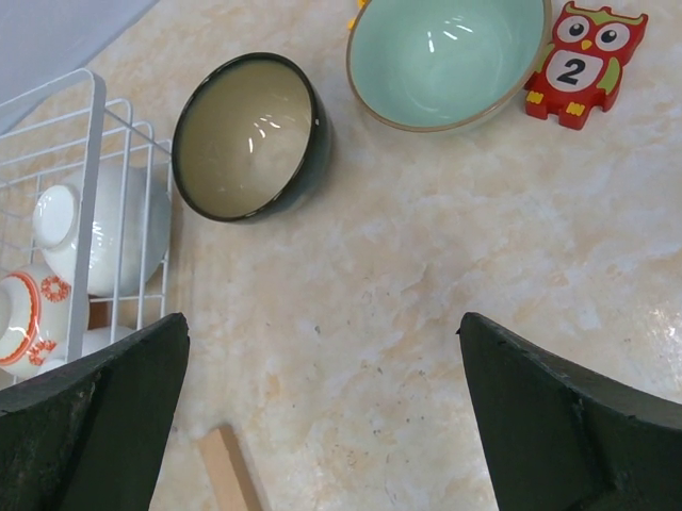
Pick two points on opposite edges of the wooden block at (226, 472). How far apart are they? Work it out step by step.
Actual span ≈ 2.9 cm
Opposite edges: (210, 479), (246, 466)
Span in the image = √((246 − 210)² + (479 − 466)²) = 38 px
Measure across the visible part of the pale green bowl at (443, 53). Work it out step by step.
Actual span ≈ 11.2 cm
Opposite edges: (347, 66), (534, 66)
Span in the image = 534 − 347 = 187 px
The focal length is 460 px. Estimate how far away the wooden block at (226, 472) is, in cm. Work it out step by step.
Depth = focal length × actual span / span in the image = 460 × 2.9 / 38 = 35.1 cm
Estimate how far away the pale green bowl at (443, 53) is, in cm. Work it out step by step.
Depth = focal length × actual span / span in the image = 460 × 11.2 / 187 = 27.6 cm
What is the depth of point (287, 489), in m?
0.333
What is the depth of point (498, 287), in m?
0.293
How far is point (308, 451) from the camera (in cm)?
33.1
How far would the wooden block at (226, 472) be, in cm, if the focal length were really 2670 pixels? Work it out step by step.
Depth = focal length × actual span / span in the image = 2670 × 2.9 / 38 = 203.8 cm
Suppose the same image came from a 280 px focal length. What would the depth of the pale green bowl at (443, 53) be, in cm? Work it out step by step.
Depth = focal length × actual span / span in the image = 280 × 11.2 / 187 = 16.8 cm
